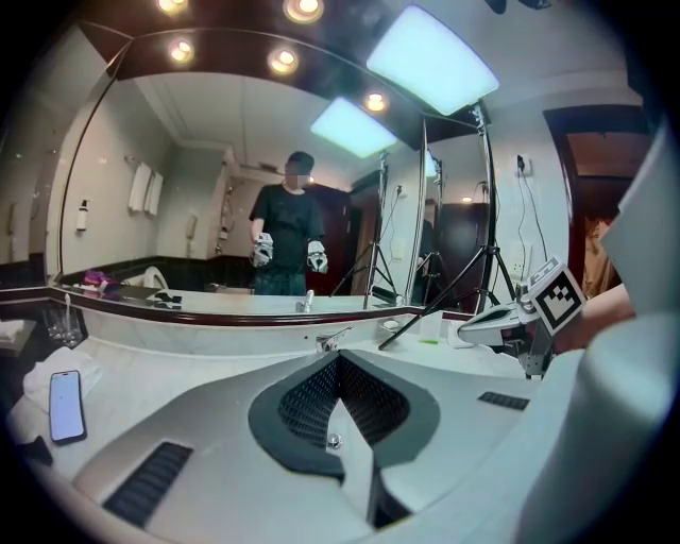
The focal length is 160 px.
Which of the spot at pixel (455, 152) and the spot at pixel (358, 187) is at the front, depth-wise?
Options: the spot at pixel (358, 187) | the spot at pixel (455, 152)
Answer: the spot at pixel (455, 152)
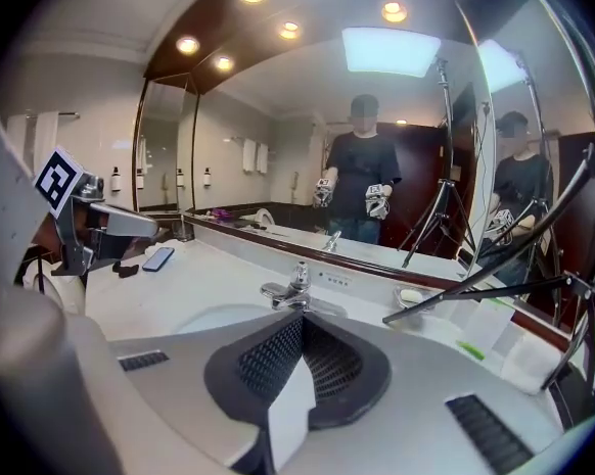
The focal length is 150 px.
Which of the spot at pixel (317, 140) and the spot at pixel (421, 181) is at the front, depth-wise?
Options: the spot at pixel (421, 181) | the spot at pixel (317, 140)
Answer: the spot at pixel (421, 181)
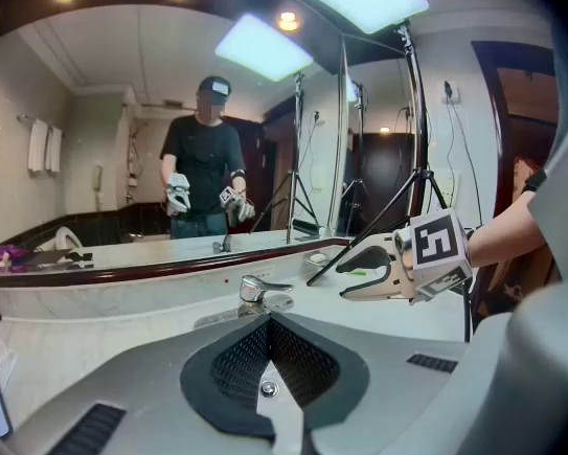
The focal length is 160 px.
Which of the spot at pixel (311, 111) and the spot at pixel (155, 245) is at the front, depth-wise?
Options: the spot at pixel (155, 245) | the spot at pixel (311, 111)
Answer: the spot at pixel (155, 245)
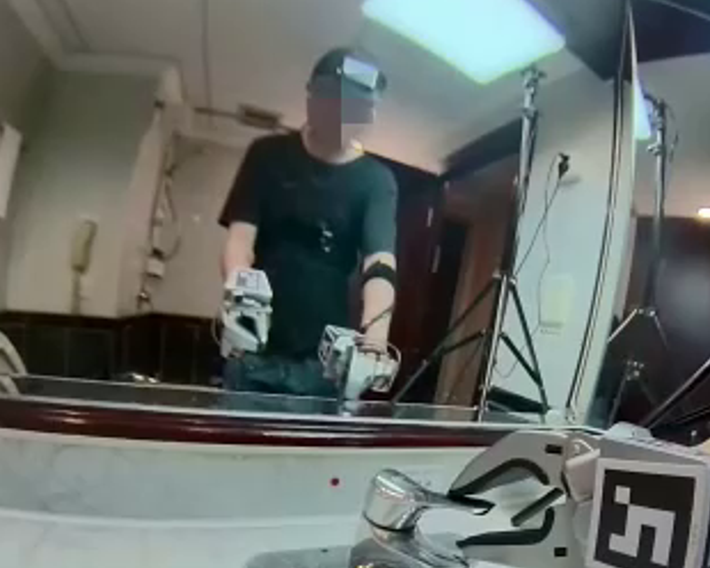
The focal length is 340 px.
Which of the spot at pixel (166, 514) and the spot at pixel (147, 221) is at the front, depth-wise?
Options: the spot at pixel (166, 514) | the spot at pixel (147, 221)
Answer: the spot at pixel (166, 514)
